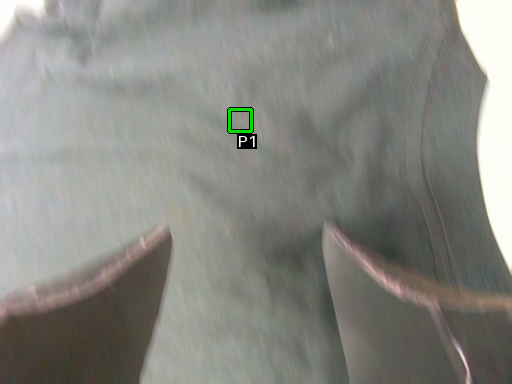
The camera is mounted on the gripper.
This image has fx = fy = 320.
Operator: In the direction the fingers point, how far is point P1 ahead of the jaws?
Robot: 8 cm.
